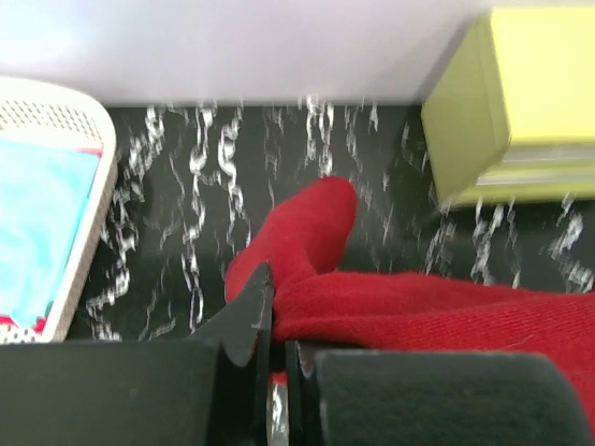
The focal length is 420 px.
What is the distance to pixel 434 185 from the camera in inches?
23.09

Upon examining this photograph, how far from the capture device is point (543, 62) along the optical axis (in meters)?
0.418

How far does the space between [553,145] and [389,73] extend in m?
0.230

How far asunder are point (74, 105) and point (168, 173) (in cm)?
14.0

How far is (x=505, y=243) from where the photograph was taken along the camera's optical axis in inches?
22.31

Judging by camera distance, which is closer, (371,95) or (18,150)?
(18,150)

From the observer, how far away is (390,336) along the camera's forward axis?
3.26 inches

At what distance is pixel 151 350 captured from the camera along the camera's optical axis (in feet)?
0.128

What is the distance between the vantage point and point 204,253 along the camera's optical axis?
53.9 centimetres

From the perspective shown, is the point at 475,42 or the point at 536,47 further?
the point at 475,42

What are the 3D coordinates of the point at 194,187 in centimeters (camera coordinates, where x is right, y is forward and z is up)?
(-14.0, 56.6, 4.8)

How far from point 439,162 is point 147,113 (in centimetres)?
41.6

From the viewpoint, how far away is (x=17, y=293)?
472 millimetres

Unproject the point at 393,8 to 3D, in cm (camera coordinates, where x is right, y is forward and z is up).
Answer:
(10.4, 45.0, 23.2)

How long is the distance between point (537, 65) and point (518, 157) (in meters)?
0.092

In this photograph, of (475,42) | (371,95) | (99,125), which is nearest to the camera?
(475,42)

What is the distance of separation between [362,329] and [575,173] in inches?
21.56

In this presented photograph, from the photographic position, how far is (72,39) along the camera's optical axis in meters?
0.468

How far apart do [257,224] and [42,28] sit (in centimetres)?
33.2

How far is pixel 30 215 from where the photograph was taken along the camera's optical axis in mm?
503

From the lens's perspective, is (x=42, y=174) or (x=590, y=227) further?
(x=590, y=227)

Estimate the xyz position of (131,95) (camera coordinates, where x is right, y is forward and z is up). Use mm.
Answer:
(-234, 579, 180)

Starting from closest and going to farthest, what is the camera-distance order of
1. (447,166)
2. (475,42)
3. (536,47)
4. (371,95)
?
1. (536,47)
2. (475,42)
3. (447,166)
4. (371,95)
